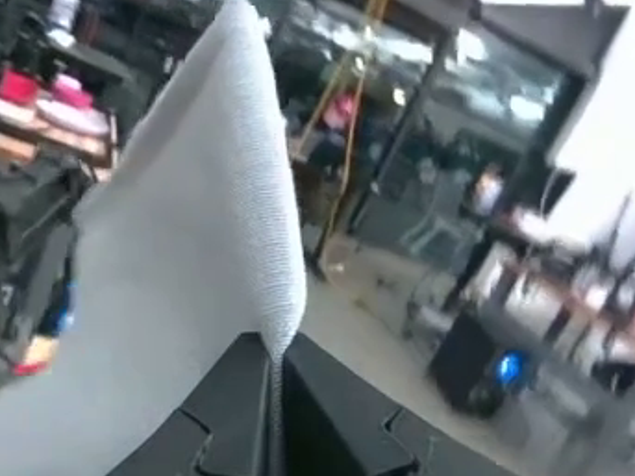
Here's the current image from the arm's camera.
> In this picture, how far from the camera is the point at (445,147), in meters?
5.03 meters
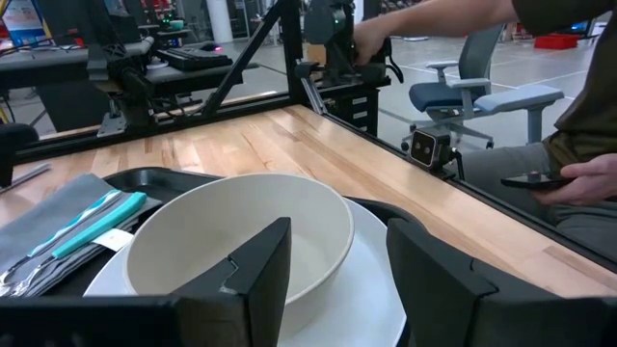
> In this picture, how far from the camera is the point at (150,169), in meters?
0.48 meters
